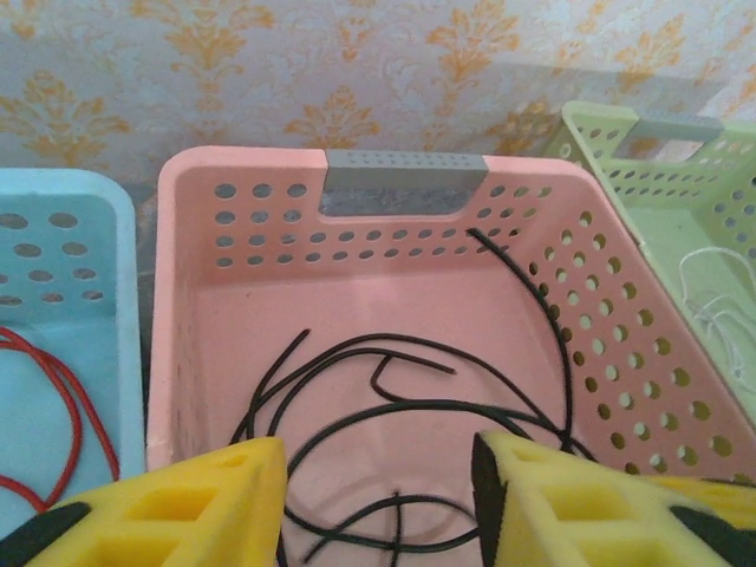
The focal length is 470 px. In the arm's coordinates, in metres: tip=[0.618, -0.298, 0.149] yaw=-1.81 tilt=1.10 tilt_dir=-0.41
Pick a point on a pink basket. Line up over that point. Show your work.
Pink basket: pixel (238, 226)
Going straight down, the gripper lands at: (288, 534)
Offset right in the image ≈ -0.041 m
Offset up in the image ≈ 0.114 m
Image right, in the arm's axes = (cos(yaw), sin(yaw)) = (cos(-1.81), sin(-1.81)) = (-0.237, -0.972)
Image up, in the arm's axes = (-sin(yaw), cos(yaw)) = (0.972, -0.237)
Move = offset right × image right + offset up × image up = -0.041 × (-0.237, -0.972) + 0.114 × (0.972, -0.237) = (0.121, 0.013) m
Target = tip + move = (0.618, -0.298) + (0.121, 0.013) = (0.739, -0.285) m
Distance to move = √(0.121² + 0.013²) = 0.122 m
Lined up before the move (within 0.02 m)? 0.122 ≥ 0.02, so no
